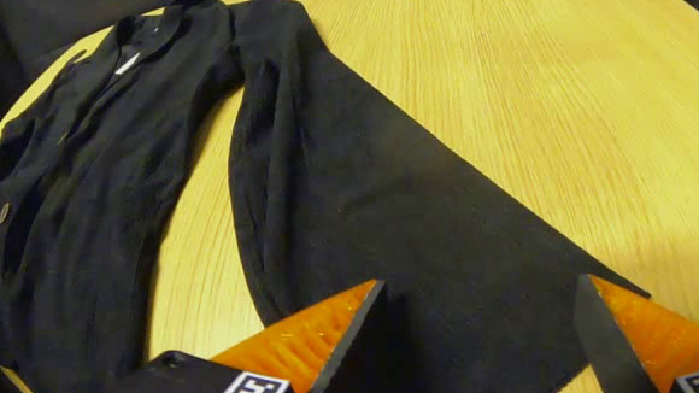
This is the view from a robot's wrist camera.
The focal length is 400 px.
Question: Find the distance between the point at 518,172 and the camera.
Answer: approx. 7.9 inches

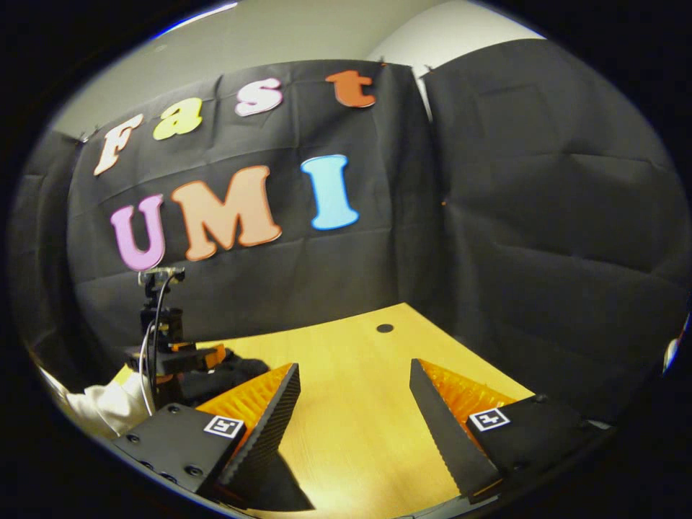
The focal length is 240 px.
Question: Find the distance between the point at 445,376 and the camera.
Answer: approx. 4.1 inches

